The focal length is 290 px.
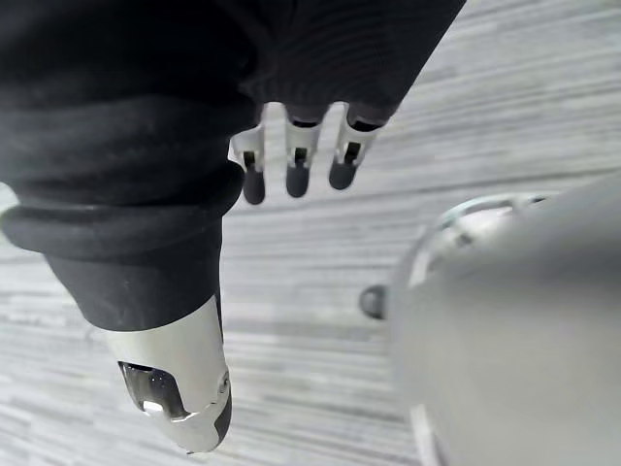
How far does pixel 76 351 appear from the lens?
88.8 cm

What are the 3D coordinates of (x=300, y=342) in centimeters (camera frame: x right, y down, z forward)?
(-0.4, 21.2, 63.3)

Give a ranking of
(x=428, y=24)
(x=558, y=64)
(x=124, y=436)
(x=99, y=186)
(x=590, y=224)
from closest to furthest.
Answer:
1. (x=99, y=186)
2. (x=428, y=24)
3. (x=590, y=224)
4. (x=558, y=64)
5. (x=124, y=436)

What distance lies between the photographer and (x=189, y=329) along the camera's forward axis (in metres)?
0.067

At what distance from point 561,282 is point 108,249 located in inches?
9.43

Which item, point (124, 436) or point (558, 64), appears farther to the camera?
point (124, 436)

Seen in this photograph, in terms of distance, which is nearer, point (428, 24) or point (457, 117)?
point (428, 24)

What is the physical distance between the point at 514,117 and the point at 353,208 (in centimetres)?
34.1

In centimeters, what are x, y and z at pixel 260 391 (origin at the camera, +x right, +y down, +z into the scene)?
(-9.3, 32.9, 65.0)

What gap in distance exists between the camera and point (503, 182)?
540mm

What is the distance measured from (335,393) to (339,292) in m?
0.202

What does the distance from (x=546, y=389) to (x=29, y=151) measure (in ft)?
0.824

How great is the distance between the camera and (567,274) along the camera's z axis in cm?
18.3

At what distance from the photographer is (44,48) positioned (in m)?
0.032

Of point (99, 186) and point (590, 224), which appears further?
point (590, 224)

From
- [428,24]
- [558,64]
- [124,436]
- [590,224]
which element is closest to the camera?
[428,24]

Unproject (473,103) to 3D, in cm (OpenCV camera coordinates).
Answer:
(34.0, -27.9, 57.7)

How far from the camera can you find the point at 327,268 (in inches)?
24.97

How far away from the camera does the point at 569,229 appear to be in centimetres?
19.6

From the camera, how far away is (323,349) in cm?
61.2

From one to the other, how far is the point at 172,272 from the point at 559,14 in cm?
84.4

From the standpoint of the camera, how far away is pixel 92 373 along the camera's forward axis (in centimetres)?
85.1

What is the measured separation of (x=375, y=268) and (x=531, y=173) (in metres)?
0.327
